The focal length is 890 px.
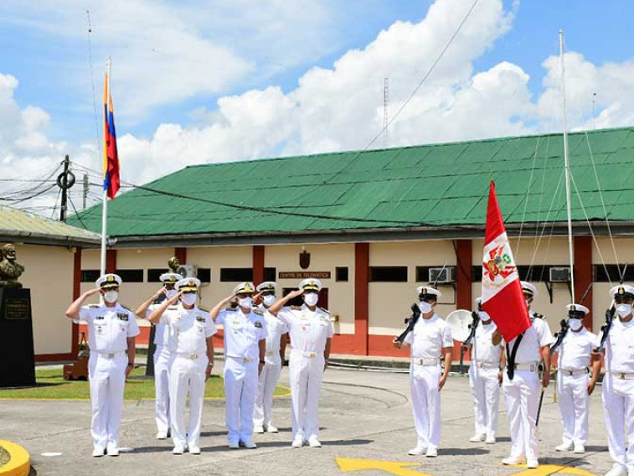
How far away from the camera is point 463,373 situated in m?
23.3

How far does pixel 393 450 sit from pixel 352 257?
17.6 meters

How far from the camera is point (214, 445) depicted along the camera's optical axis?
34.5 feet

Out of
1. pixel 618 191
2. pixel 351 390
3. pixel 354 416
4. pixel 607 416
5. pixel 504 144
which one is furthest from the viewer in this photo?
pixel 504 144

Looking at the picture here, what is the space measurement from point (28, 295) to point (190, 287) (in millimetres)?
7761

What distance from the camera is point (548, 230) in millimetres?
23688

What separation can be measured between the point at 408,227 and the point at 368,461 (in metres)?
16.4

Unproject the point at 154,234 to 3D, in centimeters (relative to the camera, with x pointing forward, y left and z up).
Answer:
(3086, 565, 13)

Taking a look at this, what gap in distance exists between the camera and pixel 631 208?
75.3 ft

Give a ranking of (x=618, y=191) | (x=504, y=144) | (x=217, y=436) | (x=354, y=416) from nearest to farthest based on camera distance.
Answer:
(x=217, y=436), (x=354, y=416), (x=618, y=191), (x=504, y=144)

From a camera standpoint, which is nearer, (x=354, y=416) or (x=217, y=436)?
(x=217, y=436)

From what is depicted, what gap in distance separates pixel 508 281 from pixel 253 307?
10.3ft

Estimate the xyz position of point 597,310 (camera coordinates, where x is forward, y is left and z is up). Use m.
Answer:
(23.39, -7.32, -1.89)

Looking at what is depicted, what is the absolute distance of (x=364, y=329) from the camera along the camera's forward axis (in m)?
27.3

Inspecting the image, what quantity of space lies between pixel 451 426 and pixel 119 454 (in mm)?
5347

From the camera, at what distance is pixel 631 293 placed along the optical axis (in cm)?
938

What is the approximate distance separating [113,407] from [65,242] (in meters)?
15.5

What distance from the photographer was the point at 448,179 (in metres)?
28.7

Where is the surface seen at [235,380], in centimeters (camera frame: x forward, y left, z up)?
(1043, 95, -167)

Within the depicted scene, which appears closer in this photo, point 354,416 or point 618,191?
point 354,416

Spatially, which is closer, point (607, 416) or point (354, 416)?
point (607, 416)

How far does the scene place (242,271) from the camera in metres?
30.2

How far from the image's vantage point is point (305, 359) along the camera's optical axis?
34.5ft
